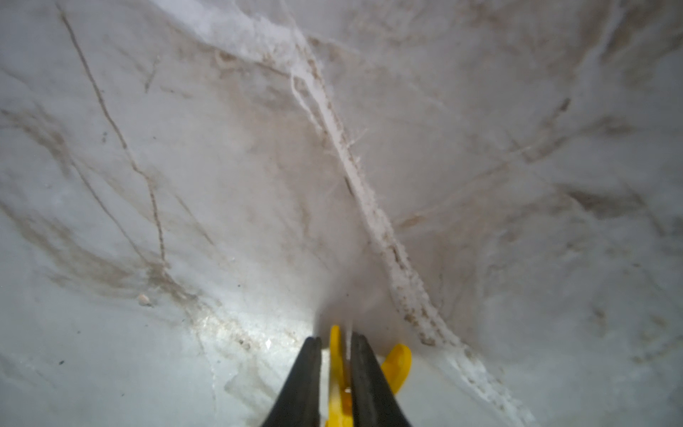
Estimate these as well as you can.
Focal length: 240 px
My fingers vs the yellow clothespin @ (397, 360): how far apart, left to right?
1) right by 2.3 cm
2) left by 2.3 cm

1

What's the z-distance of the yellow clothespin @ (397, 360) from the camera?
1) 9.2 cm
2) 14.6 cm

1

